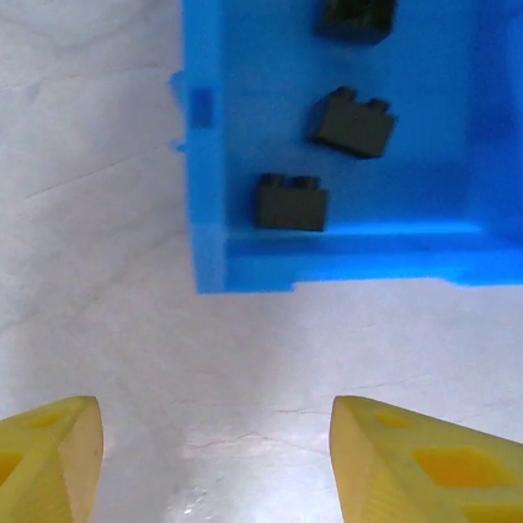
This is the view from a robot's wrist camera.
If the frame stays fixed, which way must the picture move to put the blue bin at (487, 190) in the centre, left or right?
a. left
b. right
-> a
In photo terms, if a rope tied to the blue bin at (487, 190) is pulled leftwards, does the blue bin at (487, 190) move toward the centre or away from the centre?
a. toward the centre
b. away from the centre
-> a
